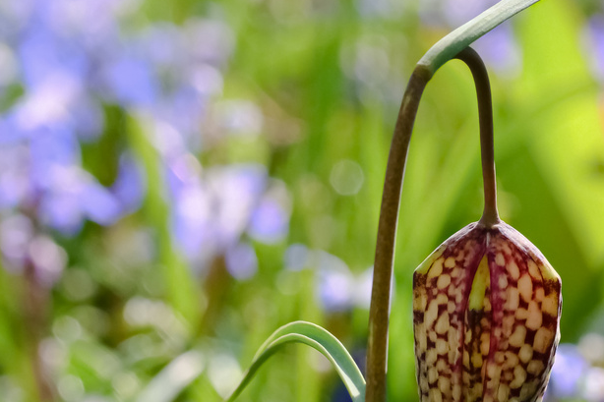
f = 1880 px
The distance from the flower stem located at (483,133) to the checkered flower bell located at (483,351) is 1.1 in.
